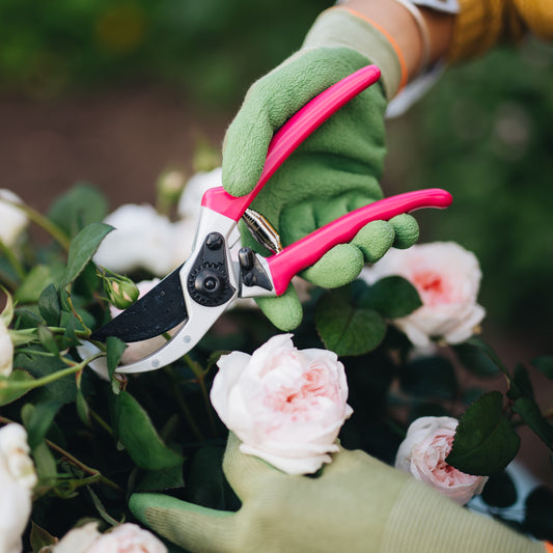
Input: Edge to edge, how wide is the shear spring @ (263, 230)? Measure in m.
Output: 0.011 m
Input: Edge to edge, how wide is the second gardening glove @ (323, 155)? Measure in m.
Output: 0.090 m
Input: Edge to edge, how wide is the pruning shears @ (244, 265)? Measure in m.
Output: 0.066 m
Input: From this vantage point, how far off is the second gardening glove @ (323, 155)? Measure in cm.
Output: 53.6 cm
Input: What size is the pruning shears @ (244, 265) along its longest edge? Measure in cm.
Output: 20.8 cm
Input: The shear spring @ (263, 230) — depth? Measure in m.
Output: 0.492 m
